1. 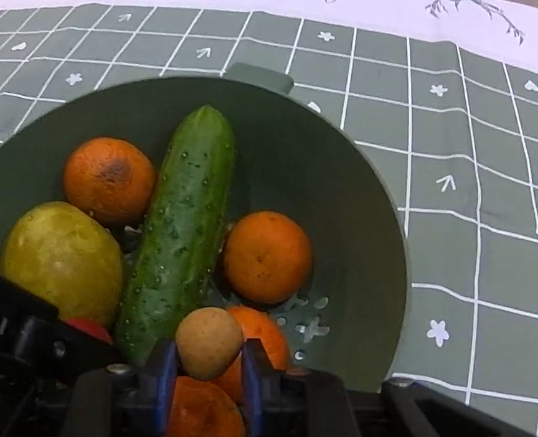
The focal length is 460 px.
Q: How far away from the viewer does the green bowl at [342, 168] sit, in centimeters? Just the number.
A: 20.1
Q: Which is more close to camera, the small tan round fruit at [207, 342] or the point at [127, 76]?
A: small tan round fruit at [207, 342]
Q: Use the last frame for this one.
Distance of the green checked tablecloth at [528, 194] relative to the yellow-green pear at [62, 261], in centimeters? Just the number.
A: 28.4
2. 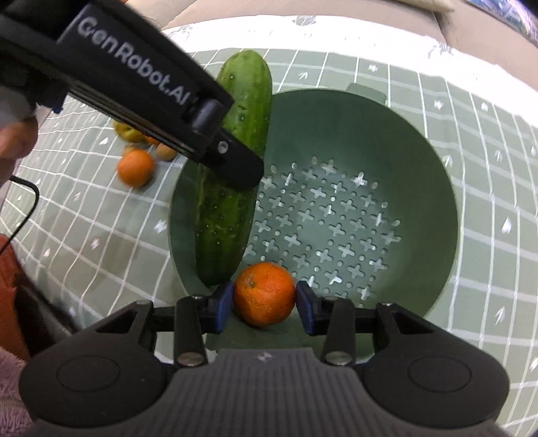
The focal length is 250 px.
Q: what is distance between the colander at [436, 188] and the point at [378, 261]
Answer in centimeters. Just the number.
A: 7.9
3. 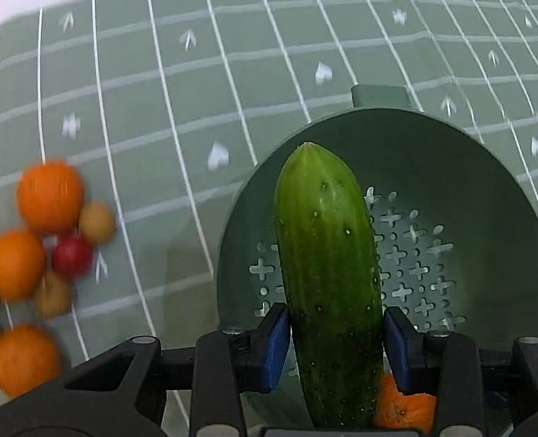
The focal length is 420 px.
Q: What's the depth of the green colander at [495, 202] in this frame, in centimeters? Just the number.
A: 22.9
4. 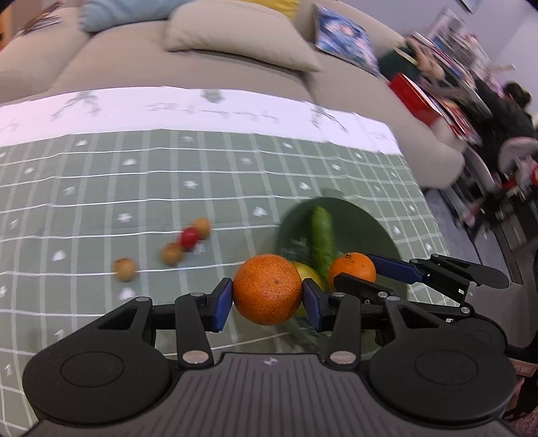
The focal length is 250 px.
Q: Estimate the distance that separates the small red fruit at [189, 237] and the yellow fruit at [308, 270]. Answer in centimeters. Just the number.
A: 14.2
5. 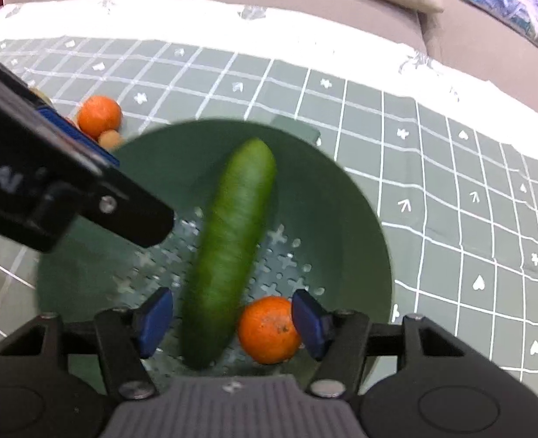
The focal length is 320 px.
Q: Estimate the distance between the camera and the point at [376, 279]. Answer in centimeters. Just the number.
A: 17.5
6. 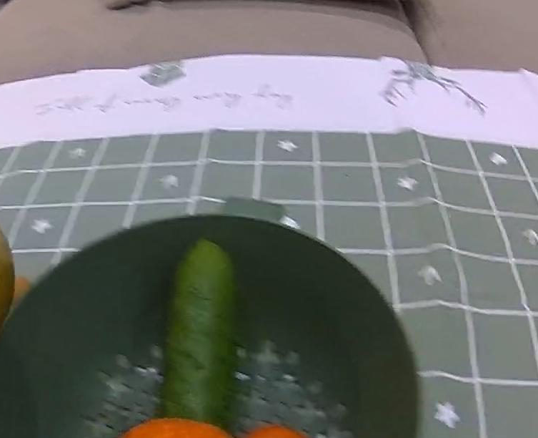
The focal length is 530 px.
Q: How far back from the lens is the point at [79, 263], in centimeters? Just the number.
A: 26.2
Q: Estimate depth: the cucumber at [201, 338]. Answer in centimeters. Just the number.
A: 24.8
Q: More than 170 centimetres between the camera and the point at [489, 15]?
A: No.
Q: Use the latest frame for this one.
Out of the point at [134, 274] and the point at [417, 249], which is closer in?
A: point at [134, 274]
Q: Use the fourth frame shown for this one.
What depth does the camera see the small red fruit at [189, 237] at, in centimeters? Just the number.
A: 28.4
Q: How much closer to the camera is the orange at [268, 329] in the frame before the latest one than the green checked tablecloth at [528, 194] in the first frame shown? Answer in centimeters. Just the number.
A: 9.3
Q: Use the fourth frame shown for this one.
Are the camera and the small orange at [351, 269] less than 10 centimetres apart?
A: No.
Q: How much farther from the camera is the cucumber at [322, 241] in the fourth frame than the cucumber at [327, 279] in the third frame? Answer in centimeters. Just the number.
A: 18.0
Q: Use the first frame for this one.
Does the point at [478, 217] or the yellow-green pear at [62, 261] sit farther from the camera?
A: point at [478, 217]
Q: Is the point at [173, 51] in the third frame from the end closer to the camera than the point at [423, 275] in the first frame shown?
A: No.
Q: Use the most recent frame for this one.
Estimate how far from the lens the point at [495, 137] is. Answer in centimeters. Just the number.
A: 47.0
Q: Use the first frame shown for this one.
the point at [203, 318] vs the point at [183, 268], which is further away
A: point at [183, 268]
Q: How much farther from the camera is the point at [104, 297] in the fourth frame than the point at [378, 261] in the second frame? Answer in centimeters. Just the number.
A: 3.6
